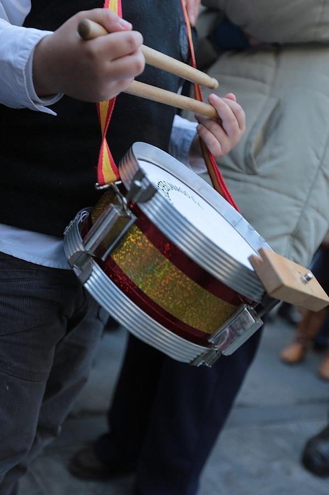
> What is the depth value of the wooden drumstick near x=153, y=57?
0.936 m
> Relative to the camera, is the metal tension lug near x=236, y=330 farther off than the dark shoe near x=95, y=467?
No
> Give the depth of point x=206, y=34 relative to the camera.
1.400 m
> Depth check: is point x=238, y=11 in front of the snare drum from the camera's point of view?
No
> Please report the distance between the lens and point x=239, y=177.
1.307 m
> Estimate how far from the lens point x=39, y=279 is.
1.022 m
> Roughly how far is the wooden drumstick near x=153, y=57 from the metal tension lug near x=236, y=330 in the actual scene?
0.320 m
